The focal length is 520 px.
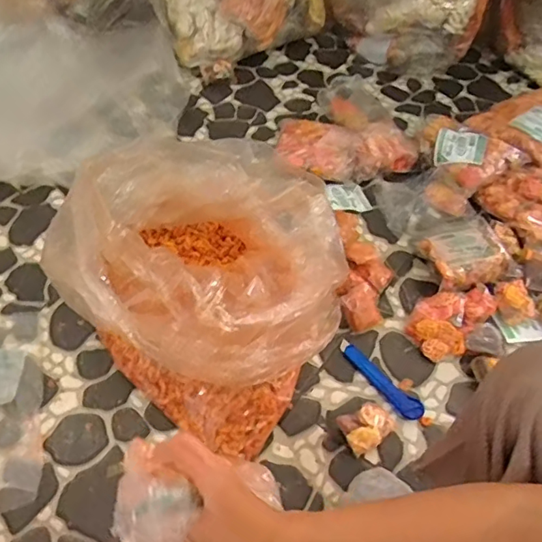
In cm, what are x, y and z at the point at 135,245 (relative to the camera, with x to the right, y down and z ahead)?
(-15.5, -2.9, 59.8)

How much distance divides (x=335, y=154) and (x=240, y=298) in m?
0.437

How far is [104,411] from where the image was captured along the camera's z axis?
0.722 metres

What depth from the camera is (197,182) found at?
717 millimetres

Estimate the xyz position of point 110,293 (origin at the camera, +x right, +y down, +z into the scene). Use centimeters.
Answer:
(-18.4, 2.6, 59.7)

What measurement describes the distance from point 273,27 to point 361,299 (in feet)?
2.169

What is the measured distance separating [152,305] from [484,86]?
36.74 inches

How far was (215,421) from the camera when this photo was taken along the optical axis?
0.680 m

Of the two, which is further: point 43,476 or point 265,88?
point 265,88

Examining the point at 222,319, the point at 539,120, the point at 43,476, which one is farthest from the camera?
the point at 539,120

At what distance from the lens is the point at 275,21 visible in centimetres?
113.1

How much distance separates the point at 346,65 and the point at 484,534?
1081mm

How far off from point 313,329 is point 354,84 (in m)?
0.603

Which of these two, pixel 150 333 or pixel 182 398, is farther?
pixel 182 398

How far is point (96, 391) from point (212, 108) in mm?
651

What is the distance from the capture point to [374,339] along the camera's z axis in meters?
0.813

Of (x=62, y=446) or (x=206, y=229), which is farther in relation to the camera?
(x=206, y=229)

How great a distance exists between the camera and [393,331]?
0.813m

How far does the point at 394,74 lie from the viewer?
121.0cm

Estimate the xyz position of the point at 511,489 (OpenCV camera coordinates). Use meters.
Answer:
(0.153, 0.138, 0.330)

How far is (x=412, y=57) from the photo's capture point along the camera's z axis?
1128mm

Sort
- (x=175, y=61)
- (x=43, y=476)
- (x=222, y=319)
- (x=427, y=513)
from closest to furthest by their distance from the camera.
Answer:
(x=427, y=513), (x=222, y=319), (x=43, y=476), (x=175, y=61)

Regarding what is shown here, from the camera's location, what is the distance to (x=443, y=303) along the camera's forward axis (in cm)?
80.7
